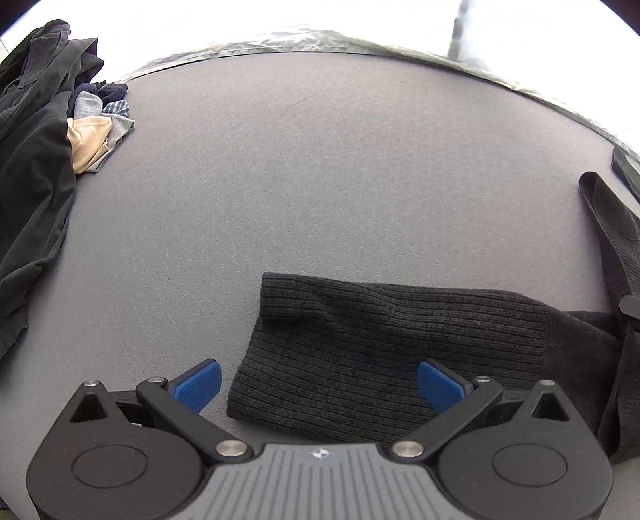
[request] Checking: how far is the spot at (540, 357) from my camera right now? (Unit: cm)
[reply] 15.3 cm
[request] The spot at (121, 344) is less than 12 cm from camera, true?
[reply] no
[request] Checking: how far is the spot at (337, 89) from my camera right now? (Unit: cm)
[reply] 29.7 cm
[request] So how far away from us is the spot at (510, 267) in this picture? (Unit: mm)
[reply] 201 mm
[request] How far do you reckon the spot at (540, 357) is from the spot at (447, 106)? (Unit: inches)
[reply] 11.4 in
